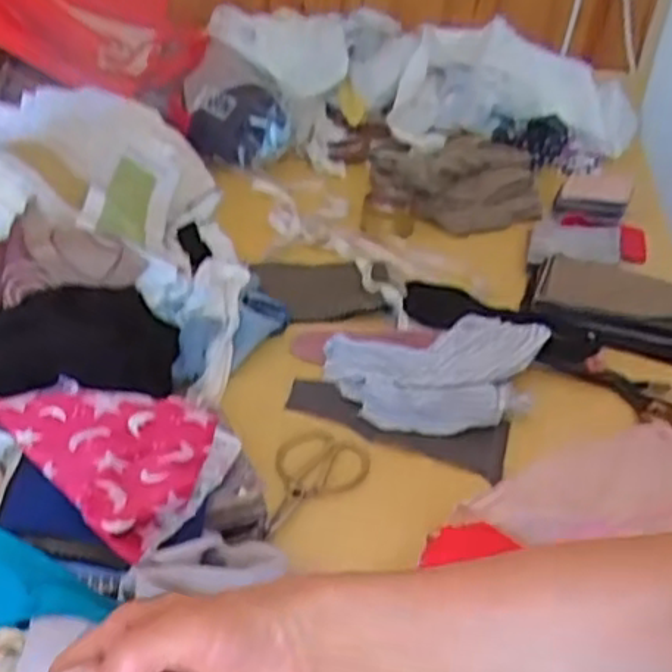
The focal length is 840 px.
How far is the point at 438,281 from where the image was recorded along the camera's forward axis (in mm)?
1072

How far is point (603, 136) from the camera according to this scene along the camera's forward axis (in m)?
1.136

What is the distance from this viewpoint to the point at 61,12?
3.804ft

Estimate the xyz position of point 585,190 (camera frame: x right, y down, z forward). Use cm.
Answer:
(30.8, -17.8, 112.2)

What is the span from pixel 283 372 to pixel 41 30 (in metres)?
0.645

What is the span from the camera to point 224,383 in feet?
2.893

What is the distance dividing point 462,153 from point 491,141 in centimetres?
5.9

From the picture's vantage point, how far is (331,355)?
3.083 feet

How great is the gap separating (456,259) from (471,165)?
13.6 cm

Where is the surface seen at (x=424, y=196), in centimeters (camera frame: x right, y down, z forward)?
(10.9, -17.5, 112.2)

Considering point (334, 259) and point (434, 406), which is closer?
point (434, 406)

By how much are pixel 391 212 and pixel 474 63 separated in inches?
8.44

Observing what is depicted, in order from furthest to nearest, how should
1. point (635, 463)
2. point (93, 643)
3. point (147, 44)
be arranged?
1. point (147, 44)
2. point (635, 463)
3. point (93, 643)

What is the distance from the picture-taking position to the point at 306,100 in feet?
3.949

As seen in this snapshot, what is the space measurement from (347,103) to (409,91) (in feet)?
0.283

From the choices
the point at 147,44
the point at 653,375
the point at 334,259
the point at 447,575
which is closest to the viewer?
the point at 447,575

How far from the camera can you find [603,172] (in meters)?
1.136

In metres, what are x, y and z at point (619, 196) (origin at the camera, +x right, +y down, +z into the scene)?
(0.351, -0.171, 1.130)

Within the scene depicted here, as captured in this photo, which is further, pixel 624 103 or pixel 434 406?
pixel 624 103

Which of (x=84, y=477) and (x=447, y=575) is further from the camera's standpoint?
(x=84, y=477)

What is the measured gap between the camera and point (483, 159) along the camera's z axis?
115.6cm

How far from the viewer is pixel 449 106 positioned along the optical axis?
1186mm

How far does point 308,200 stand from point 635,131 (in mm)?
415
